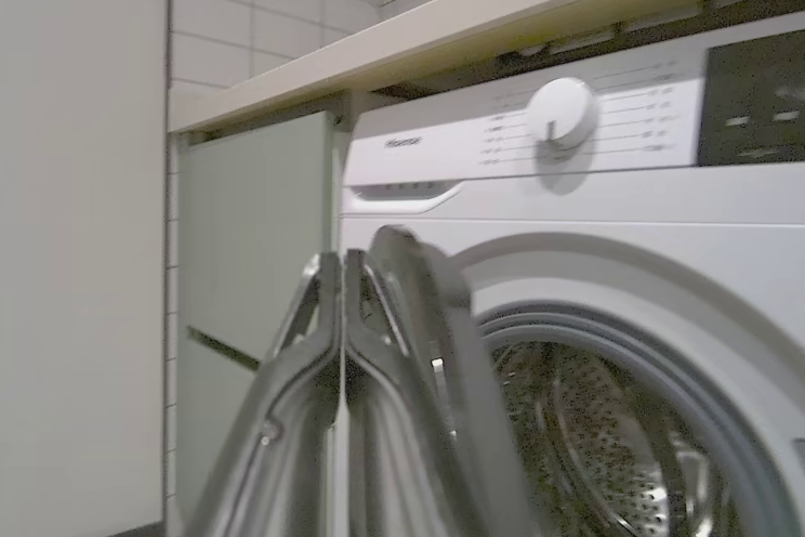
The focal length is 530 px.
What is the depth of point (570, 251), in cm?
43.4
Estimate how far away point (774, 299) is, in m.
0.317
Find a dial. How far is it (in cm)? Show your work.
Position in the image: (563, 107)
Edges: (537, 139), (589, 87)
Apparent size = sqrt((589 - 537)^2 + (139 - 87)^2) = 74 px
Actual size ≈ 5.7 cm
Depth = focal length * actual size / apparent size = 530 * 5.7 / 74 = 40.8 cm
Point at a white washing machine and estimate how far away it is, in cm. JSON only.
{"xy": [726, 205], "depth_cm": 34.9}
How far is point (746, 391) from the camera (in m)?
0.326
